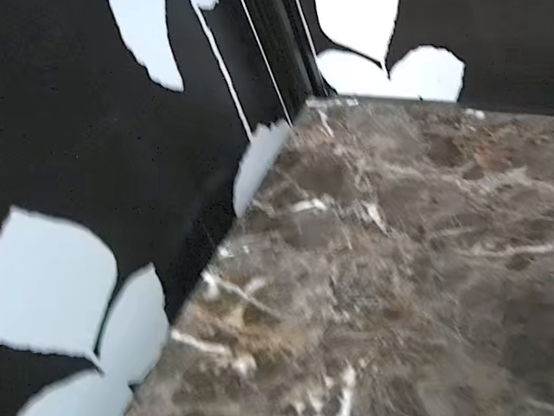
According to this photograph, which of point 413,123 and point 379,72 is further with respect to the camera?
point 379,72

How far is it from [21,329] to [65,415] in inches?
2.44

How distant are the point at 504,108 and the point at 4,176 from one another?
32.7 cm

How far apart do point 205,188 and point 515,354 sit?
266 millimetres

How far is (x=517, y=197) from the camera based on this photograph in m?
0.377

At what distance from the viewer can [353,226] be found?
41.3 cm

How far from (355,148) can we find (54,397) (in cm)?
24.8

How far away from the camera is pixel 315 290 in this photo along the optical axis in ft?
1.274

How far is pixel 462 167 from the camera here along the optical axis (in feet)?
1.354

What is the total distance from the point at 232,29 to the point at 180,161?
10.7cm

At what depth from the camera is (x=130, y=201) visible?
0.422m

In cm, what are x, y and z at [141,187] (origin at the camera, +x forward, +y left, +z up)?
(42.7, 8.1, 1.2)

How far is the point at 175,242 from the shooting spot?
456mm

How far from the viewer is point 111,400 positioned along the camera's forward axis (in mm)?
423

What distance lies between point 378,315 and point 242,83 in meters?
0.226

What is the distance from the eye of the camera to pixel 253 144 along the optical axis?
51.7 cm

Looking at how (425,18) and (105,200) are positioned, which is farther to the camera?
(425,18)

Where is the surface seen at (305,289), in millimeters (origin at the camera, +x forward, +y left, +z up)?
(391, -21, -50)

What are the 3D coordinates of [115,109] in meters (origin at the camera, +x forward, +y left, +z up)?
(0.404, 0.090, 0.055)

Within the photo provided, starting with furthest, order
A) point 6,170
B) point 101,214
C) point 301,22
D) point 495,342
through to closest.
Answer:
point 301,22
point 101,214
point 6,170
point 495,342

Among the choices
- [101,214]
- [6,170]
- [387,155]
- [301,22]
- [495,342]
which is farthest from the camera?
[301,22]

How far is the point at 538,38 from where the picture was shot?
0.412 meters

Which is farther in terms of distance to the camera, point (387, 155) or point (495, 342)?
point (387, 155)
